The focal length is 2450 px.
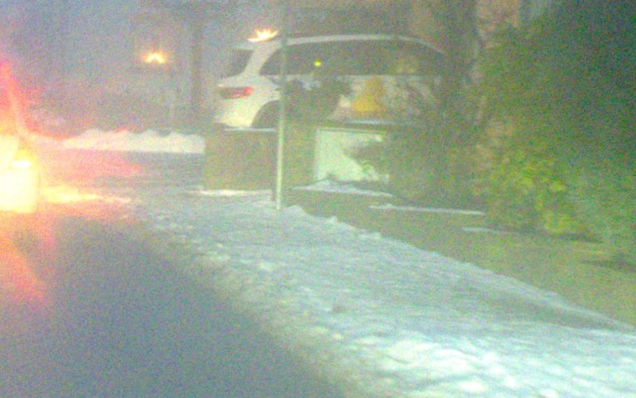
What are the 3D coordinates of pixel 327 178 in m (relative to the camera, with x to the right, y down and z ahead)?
(0.10, -0.21, 25.25)

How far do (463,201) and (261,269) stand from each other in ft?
15.1

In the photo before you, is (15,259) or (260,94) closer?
(15,259)

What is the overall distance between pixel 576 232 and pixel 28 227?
532 cm

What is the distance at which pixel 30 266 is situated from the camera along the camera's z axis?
1979 centimetres

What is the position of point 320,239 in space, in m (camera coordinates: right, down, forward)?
(0.01, 0.32, 19.81)

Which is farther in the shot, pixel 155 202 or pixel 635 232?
pixel 155 202

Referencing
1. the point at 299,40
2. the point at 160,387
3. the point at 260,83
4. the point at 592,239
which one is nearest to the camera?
the point at 160,387

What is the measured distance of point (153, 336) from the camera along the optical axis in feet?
45.5

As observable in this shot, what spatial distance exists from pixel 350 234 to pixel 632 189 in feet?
21.4

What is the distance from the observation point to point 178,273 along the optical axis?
1781 cm

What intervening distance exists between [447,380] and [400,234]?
30.8 feet

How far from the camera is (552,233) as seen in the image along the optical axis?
59.8ft

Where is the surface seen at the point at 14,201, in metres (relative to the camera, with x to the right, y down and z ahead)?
(-2.45, 0.02, 19.74)

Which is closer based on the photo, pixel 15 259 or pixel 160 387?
pixel 160 387

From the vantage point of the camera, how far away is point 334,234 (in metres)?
21.5

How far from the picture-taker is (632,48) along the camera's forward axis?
14694 mm

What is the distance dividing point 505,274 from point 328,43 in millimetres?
8610

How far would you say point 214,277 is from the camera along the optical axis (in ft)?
56.6

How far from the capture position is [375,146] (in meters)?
25.3

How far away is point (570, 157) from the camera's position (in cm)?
1638

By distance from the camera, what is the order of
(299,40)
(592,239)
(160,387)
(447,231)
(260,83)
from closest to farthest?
(160,387) → (592,239) → (447,231) → (299,40) → (260,83)

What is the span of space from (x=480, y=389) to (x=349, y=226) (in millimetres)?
11101
